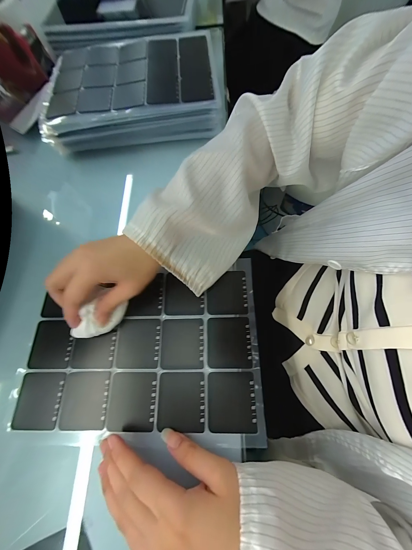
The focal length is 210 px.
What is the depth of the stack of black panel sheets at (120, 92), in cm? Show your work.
Edge pixels: (42, 109), (223, 90)
Physical size ~ 31.8 cm
Size in pixels = sqrt((223 - 42)**2 + (109 - 90)**2) = 182 px
Distance = focal length * physical size / size in pixels = 210 * 31.8 / 182 = 36.7 cm
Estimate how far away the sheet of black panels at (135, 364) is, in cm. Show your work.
Edge pixels: (13, 413), (263, 412)
Physical size ~ 29.3 cm
Size in pixels = sqrt((263 - 13)**2 + (413 - 412)**2) = 250 px
Distance = focal length * physical size / size in pixels = 210 * 29.3 / 250 = 24.6 cm
